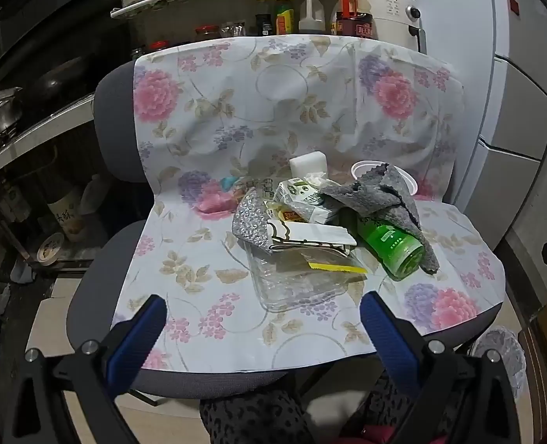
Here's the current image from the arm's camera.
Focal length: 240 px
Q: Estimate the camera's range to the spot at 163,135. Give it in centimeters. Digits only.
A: 42.0
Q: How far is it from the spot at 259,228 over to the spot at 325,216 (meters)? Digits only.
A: 0.105
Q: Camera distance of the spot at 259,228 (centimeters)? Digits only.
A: 37.8
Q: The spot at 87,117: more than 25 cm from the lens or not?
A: yep
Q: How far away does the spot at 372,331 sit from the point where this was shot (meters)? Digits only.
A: 0.097
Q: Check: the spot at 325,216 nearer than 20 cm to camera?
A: nope
